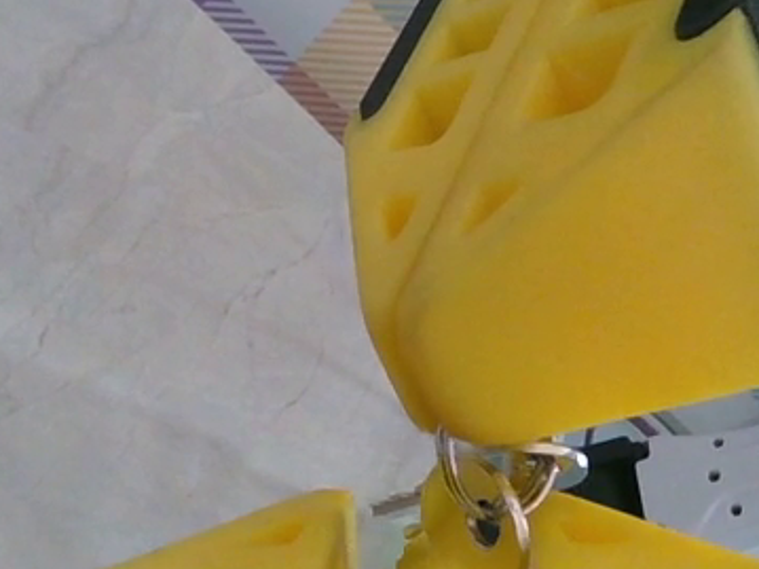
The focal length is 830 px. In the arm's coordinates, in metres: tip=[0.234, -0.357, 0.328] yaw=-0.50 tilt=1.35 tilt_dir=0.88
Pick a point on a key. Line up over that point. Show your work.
Key: at (442, 561)
Spot straight below the gripper: (432, 532)
Gap right in the image ≈ -0.003 m
Gap up in the image ≈ -0.006 m
Image right, in the arm's axes = (cos(yaw), sin(yaw)) = (cos(-0.50), sin(-0.50)) = (0.878, -0.479)
Image up, in the arm's axes = (-sin(yaw), cos(yaw)) = (0.479, 0.878)
Move = gap right × image right + gap up × image up = -0.003 × (0.878, -0.479) + (-0.006) × (0.479, 0.878) = (-0.006, -0.004) m
New position = tip + move = (0.234, -0.357) + (-0.006, -0.004) = (0.228, -0.361) m
Length of the move = √((-0.006)² + (-0.004)²) = 0.007 m
Already lined up (within 0.02 m)? 0.007 < 0.02, so yes
